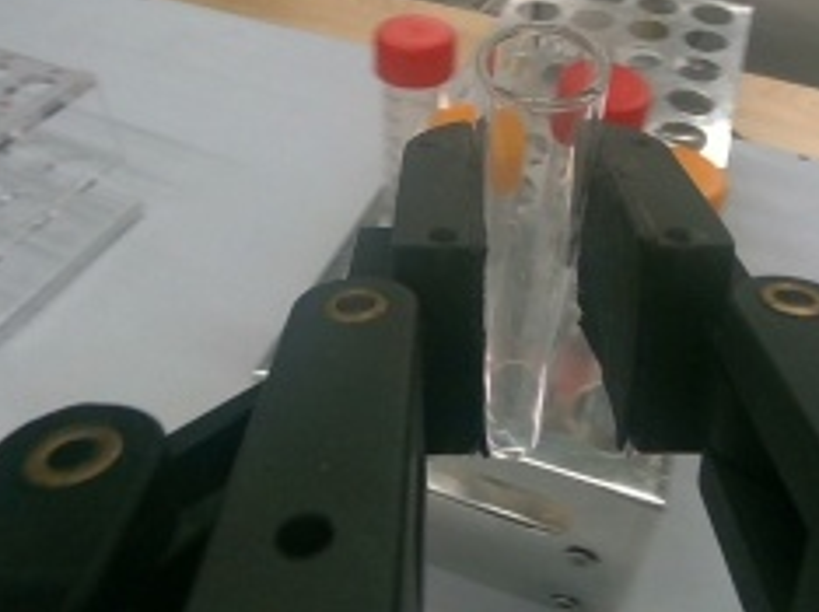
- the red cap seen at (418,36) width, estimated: 0.8 in.
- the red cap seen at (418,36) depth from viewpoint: 7.5 in.
